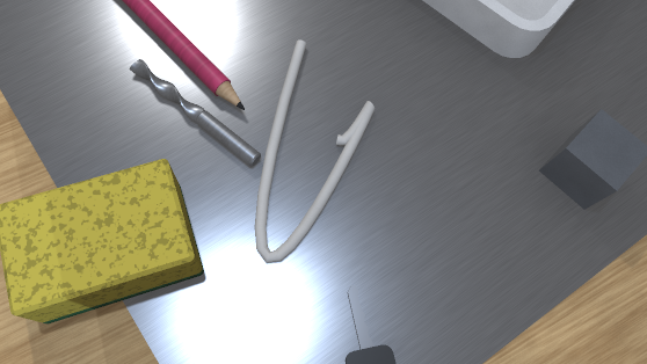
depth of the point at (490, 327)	12.3 in
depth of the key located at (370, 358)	11.7 in
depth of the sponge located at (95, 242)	10.7 in
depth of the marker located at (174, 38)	13.5 in
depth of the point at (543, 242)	13.0 in
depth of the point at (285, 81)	13.7 in
